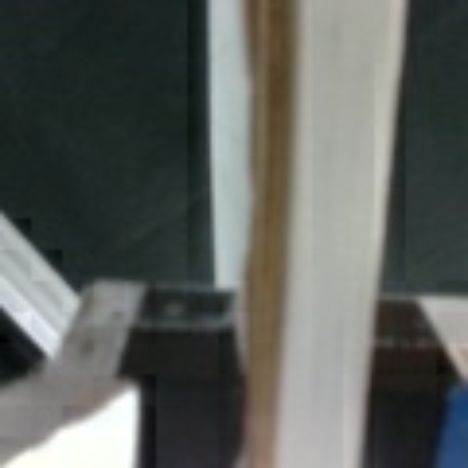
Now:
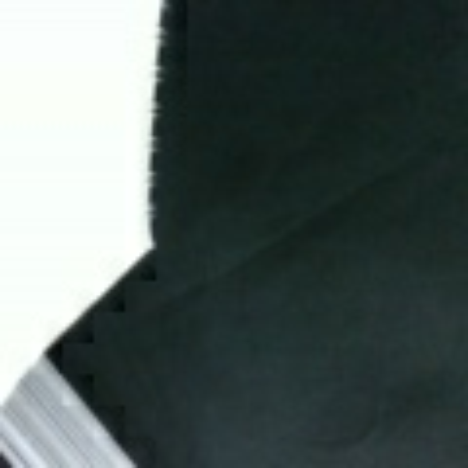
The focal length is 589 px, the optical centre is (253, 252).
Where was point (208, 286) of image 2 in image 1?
[167, 227]
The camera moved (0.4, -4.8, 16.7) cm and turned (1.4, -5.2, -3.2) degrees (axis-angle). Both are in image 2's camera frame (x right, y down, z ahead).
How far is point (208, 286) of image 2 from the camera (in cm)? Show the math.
Same point in image 1: (167, 227)
Lens distortion: small
Corrected for the turn = (167, 227) rotated by (-1.4, 5.2, 3.2) degrees = (222, 238)
Disparity in y = 238 − 286 = -48 px
Pixels from centre = 238 − 252 = -14 px
Depth = (focal length × move down − pixels from centre × move ahead) / disparity = (589 × (-4.8) − (-14) × 16.7) / (-48) = (-2827.2 − (-233.8)) / (-48) = -2593.4 / (-48) = 54.0 cm
